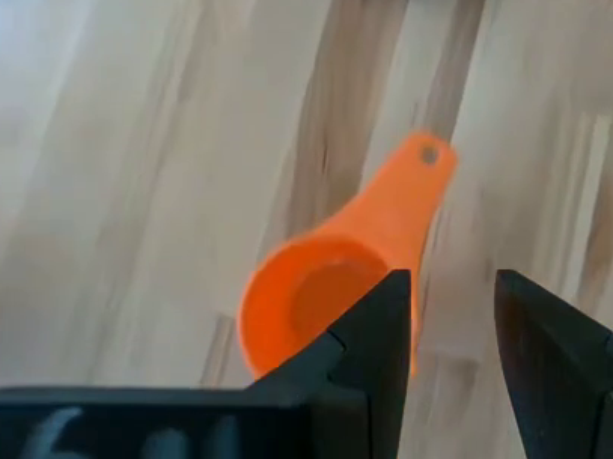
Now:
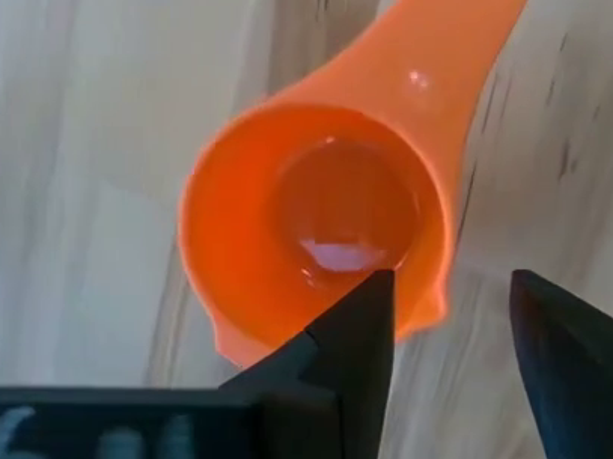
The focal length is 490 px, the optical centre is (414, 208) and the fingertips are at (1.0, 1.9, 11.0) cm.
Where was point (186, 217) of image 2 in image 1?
[243, 310]
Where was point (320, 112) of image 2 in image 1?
[330, 248]
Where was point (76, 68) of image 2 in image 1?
[154, 218]
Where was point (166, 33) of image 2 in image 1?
[219, 196]
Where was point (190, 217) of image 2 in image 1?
[246, 310]
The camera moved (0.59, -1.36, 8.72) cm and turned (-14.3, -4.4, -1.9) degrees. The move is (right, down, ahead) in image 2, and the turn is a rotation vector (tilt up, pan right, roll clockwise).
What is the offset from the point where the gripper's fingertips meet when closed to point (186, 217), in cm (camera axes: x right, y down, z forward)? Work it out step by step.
In image 1: (243, 310)
Lens distortion: small
Without the rotation = (243, 310) rotated by (14.3, 4.4, 1.9) degrees = (286, 180)
Parallax in x = 286 − 186 = 100 px
Pixels from centre = 286 − 414 = -128 px
Depth = (focal length × move right − pixels from centre × move ahead) / parallax = (490 × 0.59 − (-128) × 8.72) / 100 = (289.1 − (-1116.16)) / 100 = 1405.26 / 100 = 14.1 cm
Right of the camera = (x − centre x) × depth / focal length = (186 − 414) × 14.1 / 490 = -6.6 cm
Down from the camera = (y − centre y) × depth / focal length = (217 − 208) × 14.1 / 490 = 0.3 cm
From the fingertips = (right, down, depth) − fingertips = (-6.6, 0.3, 14.1) − (1.0, 1.9, 11.0) = (-7.6, -1.6, 3.1) cm
Is that point where the fingertips would close? no
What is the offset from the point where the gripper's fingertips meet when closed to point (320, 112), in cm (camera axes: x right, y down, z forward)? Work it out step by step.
In image 1: (330, 248)
Lens distortion: small
Without the rotation = (330, 248) rotated by (14.3, 4.4, 1.9) degrees = (369, 123)
Parallax in x = 369 − 320 = 49 px
Pixels from centre = 369 − 414 = -45 px
Depth = (focal length × move right − pixels from centre × move ahead) / parallax = (490 × 0.59 − (-45) × 8.72) / 49 = (289.1 − (-392.4)) / 49 = 681.5 / 49 = 13.9 cm
Right of the camera = (x − centre x) × depth / focal length = (320 − 414) × 13.9 / 490 = -2.7 cm
Down from the camera = (y − centre y) × depth / focal length = (112 − 208) × 13.9 / 490 = -2.7 cm
From the fingertips = (right, down, depth) − fingertips = (-2.7, -2.7, 13.9) − (1.0, 1.9, 11.0) = (-3.7, -4.6, 2.9) cm
Is that point where the fingertips would close? no
